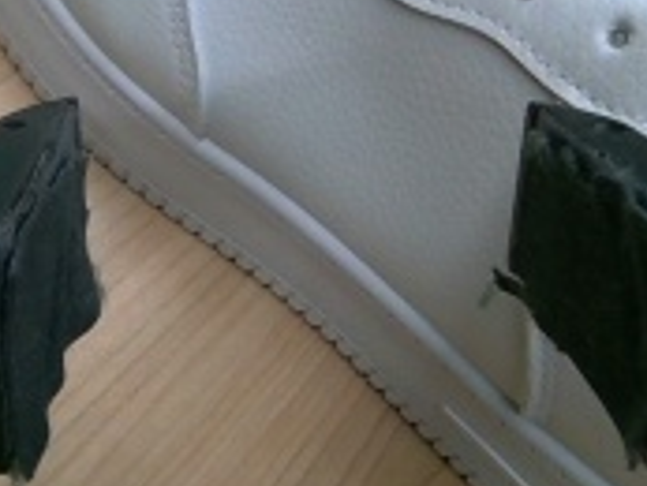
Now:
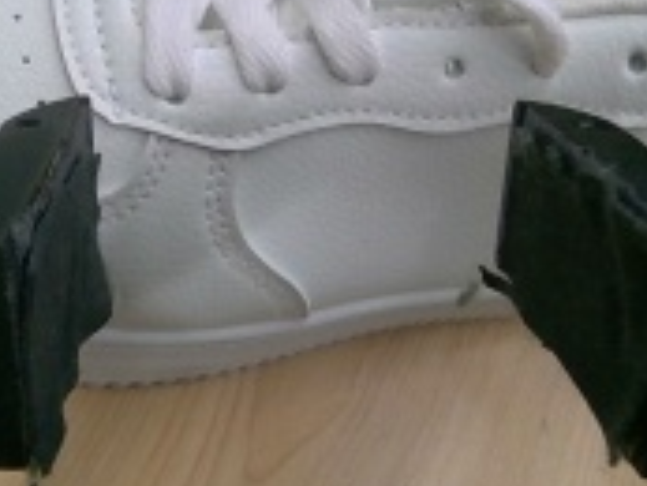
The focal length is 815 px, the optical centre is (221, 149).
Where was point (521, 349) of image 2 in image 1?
out of view
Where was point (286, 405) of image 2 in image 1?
hidden
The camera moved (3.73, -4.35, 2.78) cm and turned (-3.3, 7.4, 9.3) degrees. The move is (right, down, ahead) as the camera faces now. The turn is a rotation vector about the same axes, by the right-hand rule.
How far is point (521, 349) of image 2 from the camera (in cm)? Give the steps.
Same point in image 1: out of view, so can't triangulate
Depth by eye ≈ 22.2 cm
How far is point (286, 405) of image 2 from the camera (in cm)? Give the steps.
Same point in image 1: hidden, so can't triangulate
Depth by eye ≈ 19.2 cm
